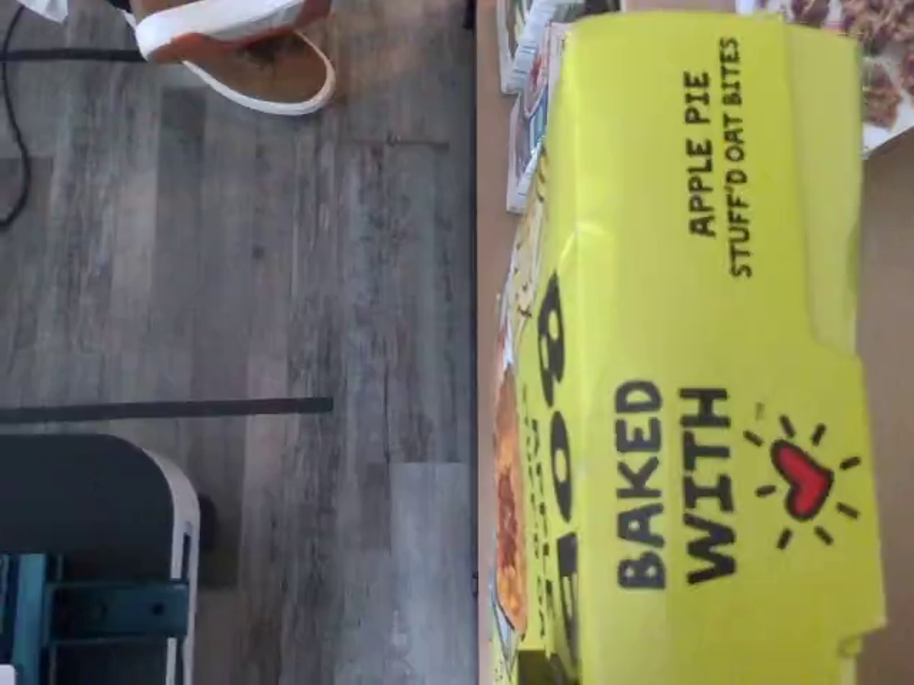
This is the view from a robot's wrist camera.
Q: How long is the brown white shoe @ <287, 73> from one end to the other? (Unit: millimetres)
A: Around 148 mm long.
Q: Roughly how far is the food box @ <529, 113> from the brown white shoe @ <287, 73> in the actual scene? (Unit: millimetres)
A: Straight line: 344 mm.
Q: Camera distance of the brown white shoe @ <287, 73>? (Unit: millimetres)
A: It's about 1092 mm away.
